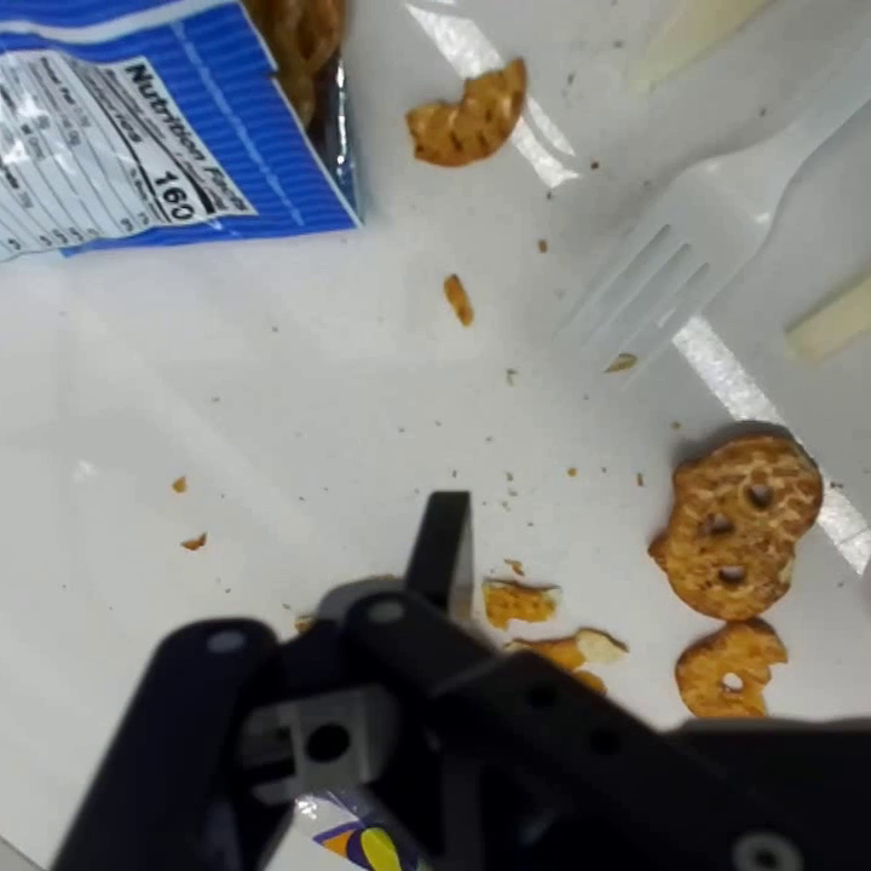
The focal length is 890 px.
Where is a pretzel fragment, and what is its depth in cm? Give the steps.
Position in the image: (471, 119)
Edge pixels: (414, 145), (525, 98)
Apparent span = sqrt((525 - 414)^2 + (145 - 98)^2) = 121 px
True span: about 2.9 cm
Distance from the camera = focal length * true span / apparent span = 890 * 2.9 / 121 = 21.3 cm
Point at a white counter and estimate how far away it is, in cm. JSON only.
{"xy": [61, 413], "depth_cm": 26.3}
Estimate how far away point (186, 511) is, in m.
0.27
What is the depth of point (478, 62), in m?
0.21
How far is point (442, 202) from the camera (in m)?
0.22
